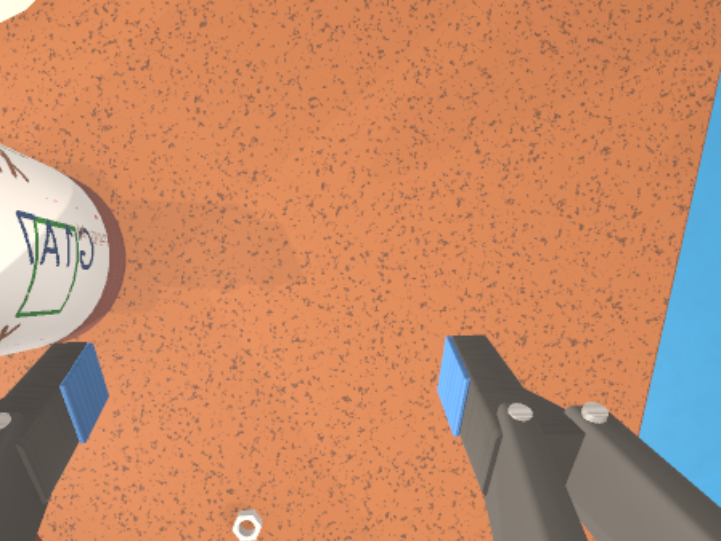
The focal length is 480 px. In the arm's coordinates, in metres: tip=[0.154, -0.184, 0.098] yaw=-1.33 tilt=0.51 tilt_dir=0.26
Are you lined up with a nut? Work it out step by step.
Nut: at (241, 530)
Where the gripper would land: (284, 344)
Gap right in the picture: about -0.017 m
Gap up in the picture: about -0.071 m
Picture right, in the arm's axes = (cos(yaw), sin(yaw)) = (cos(-1.33), sin(-1.33)) = (0.238, -0.971)
Picture up, in the arm's axes = (-sin(yaw), cos(yaw)) = (0.971, 0.238)
Move = gap right * picture right + gap up * picture up = -0.017 * (0.238, -0.971) + (-0.071) * (0.971, 0.238) = (-0.073, 0.000) m
Target = tip + move = (0.154, -0.184) + (-0.073, 0.000) = (0.081, -0.184) m
Length of the move = sqrt((-0.073)^2 + 0.000^2) = 0.073 m
Lined up (within 0.02 m)? 0.073 >= 0.02, so no
